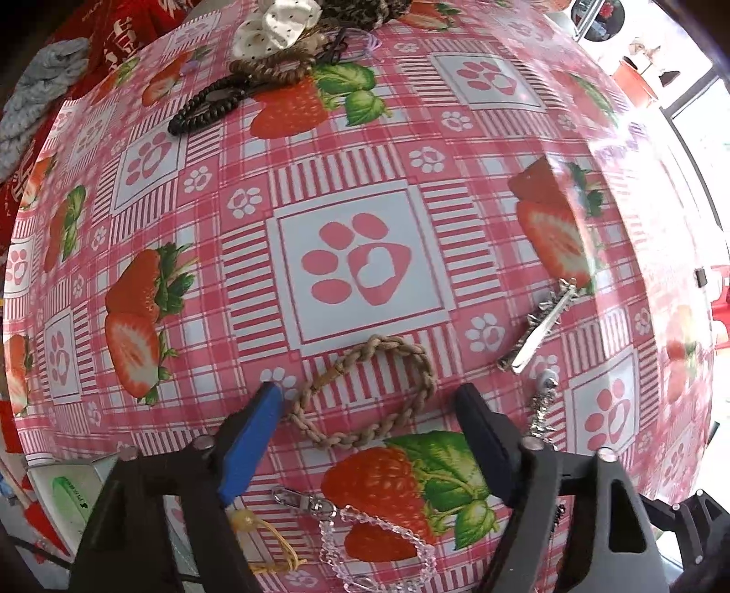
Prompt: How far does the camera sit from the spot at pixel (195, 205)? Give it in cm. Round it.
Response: 13 centimetres

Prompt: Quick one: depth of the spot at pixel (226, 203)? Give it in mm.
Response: 130 millimetres

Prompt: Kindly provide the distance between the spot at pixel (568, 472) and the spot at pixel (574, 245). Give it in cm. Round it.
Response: 13 centimetres

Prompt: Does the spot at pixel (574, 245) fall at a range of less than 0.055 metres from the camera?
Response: nope

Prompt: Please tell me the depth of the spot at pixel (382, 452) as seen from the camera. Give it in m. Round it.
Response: 0.12 metres

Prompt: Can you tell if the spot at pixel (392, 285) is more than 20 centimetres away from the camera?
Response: nope

